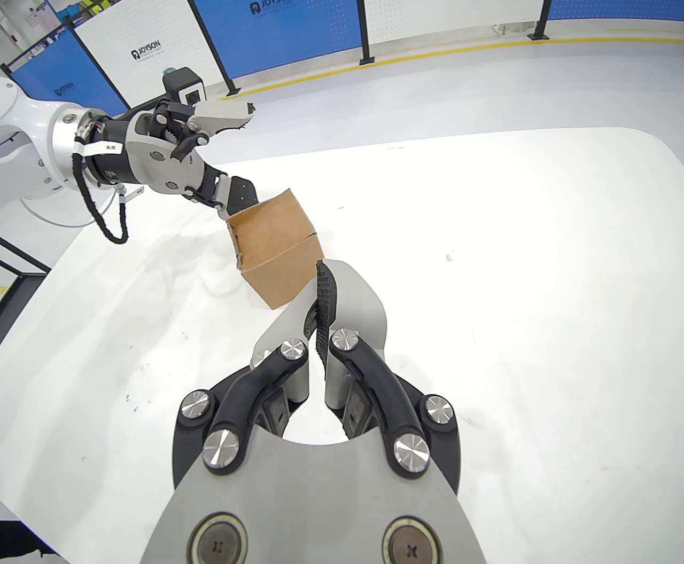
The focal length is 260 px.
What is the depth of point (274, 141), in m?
1.853
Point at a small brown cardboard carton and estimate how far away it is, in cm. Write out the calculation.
Position in the image: (276, 243)
Endpoints: (239, 269), (315, 231)
Span in pixels = √((315 - 239)² + (269 - 231)²) = 85 px
Real span ≈ 8.3 cm
Distance = focal length · real span / span in pixels = 260 · 8.3 / 85 = 25.4 cm
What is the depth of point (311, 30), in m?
2.122
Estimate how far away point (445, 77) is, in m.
1.780
